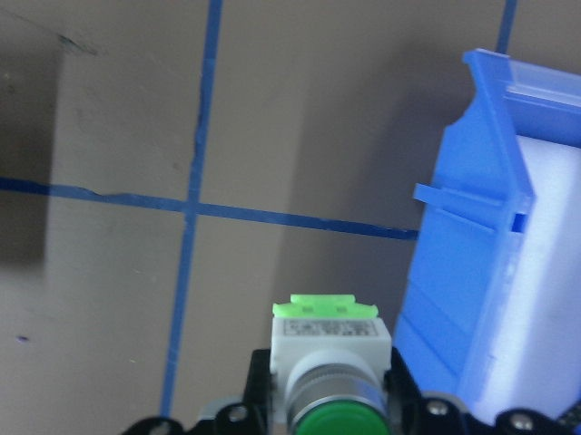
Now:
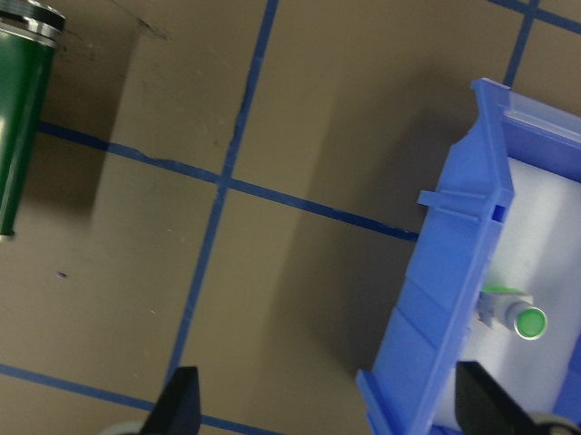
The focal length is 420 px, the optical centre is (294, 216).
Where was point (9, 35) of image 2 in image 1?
out of view
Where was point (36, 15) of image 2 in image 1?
out of view
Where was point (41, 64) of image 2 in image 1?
out of view
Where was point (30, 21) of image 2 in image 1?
out of view
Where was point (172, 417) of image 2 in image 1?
on the gripper
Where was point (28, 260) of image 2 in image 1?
out of view
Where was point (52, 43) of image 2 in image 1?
out of view
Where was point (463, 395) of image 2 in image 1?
on the gripper
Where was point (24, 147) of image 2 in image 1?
out of view
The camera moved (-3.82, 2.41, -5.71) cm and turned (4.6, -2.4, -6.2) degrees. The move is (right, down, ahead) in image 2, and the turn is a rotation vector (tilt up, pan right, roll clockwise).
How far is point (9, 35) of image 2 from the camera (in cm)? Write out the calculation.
Same point in image 1: out of view, so can't triangulate
Depth ≈ 30.8 cm
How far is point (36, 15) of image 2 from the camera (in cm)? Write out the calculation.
Same point in image 1: out of view, so can't triangulate
Depth ≈ 30.8 cm
